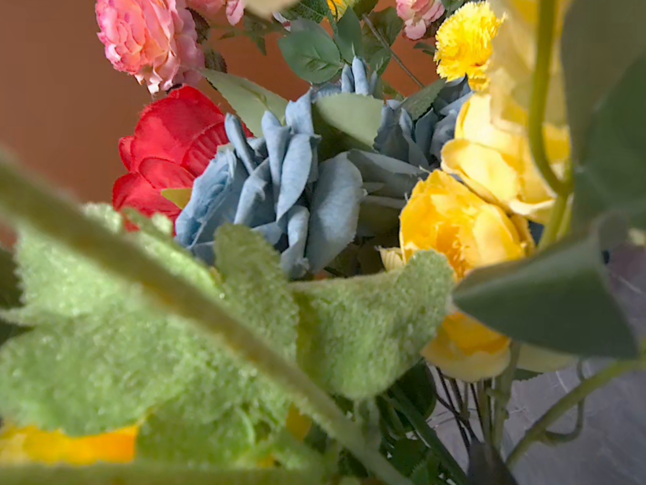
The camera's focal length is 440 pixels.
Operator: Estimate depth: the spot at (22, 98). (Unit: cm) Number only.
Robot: 65.5
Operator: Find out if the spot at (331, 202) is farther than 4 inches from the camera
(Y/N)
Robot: Y
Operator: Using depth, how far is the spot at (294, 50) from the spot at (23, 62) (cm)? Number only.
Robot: 49.8
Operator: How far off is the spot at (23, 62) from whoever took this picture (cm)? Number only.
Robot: 65.3
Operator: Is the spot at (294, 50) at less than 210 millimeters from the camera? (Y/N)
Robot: N
